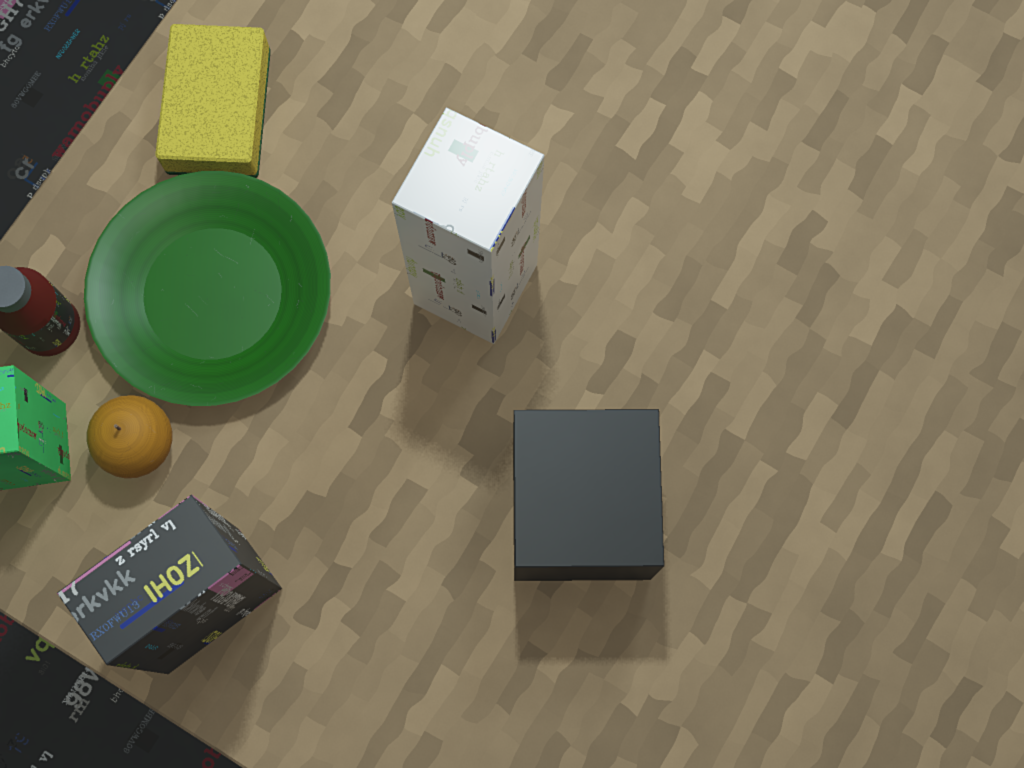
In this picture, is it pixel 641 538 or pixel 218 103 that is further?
pixel 218 103

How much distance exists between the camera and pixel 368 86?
110.5 centimetres

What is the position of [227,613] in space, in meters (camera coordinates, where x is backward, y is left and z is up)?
(-0.952, 0.195, -0.157)

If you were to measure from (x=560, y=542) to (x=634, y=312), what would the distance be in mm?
218

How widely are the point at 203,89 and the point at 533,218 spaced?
302 mm

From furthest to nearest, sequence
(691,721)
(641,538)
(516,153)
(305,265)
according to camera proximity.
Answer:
(305,265) → (691,721) → (641,538) → (516,153)

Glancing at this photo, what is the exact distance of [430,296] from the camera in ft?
3.335

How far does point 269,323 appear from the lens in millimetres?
1054

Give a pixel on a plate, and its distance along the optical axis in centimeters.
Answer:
(207, 288), 106.0 centimeters

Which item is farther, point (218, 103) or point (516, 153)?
point (218, 103)

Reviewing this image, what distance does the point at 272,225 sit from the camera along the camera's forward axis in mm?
1065

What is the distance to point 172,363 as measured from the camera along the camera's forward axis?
1.042 metres

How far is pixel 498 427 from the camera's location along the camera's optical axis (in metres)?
1.039

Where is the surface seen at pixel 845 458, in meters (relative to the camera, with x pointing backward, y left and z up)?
(-1.035, -0.248, -0.055)

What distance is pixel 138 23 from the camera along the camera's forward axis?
2124mm

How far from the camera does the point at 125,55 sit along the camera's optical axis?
2112mm

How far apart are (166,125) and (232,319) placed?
15.7 cm

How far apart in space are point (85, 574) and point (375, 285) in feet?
1.073
